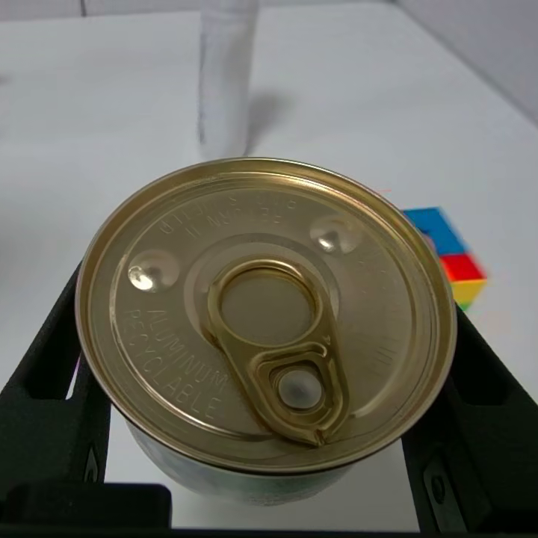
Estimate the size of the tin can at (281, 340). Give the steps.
Actual size ≈ 6.9 cm
Edges: (170, 174), (360, 458)
Size in the image = √((360 - 170)² + (458 - 174)²) = 342 px
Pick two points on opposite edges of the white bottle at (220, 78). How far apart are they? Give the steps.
Actual size ≈ 3.4 cm
Edges: (199, 78), (249, 80)
Size in the image = √((249 - 199)² + (80 - 78)²) = 50 px
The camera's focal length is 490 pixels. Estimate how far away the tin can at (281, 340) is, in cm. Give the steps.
Distance from the camera = focal length · actual size / size in the image = 490 · 6.9 / 342 = 9.9 cm
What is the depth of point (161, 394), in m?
0.09
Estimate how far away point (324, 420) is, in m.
0.08
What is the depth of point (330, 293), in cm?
9.6
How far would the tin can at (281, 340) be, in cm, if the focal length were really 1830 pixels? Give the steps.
Distance from the camera = focal length · actual size / size in the image = 1830 · 6.9 / 342 = 36.9 cm
